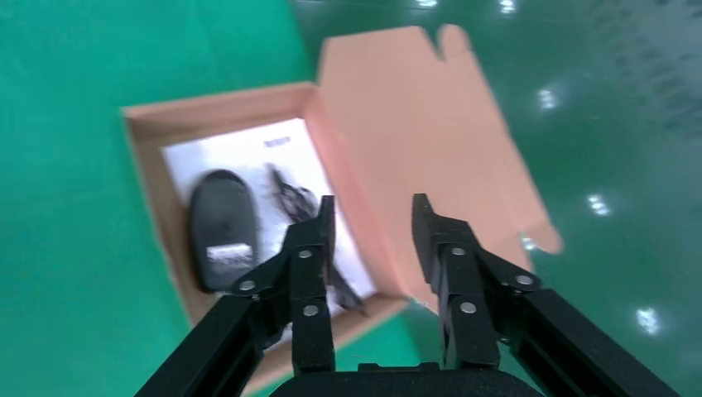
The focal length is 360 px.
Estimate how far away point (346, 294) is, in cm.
36.9
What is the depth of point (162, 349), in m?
0.296
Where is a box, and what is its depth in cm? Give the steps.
Pixel: (398, 109)
Opposite edges: (305, 82), (387, 318)
Size in pixels = √((387 - 305)² + (318 - 82)²) = 250 px
Actual size ≈ 25.1 cm
Distance from the camera = focal length × actual size / size in pixels = 360 × 25.1 / 250 = 36.1 cm
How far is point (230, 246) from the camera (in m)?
0.325
